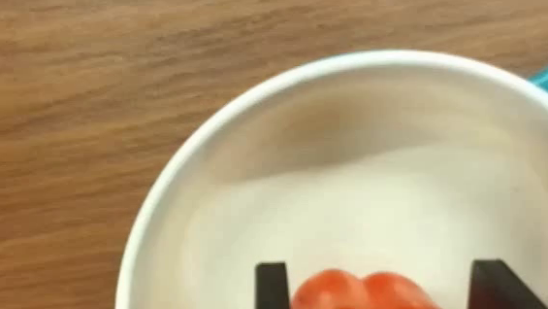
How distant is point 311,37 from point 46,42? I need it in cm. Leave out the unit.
8.3
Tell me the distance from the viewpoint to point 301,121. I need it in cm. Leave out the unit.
20.4
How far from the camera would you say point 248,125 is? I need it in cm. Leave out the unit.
19.7
